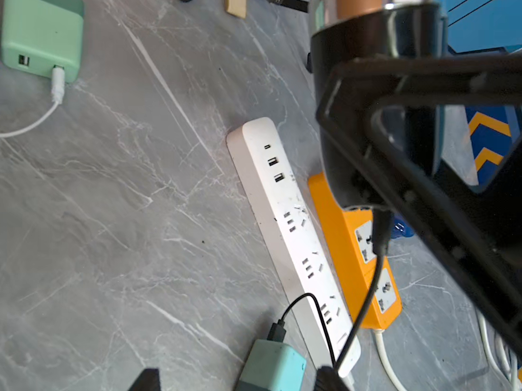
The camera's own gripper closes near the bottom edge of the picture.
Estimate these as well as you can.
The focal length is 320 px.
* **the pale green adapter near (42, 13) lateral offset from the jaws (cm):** 11.6 to the left
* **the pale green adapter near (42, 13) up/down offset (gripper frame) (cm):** 9.7 up
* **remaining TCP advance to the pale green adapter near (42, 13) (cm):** 15.3
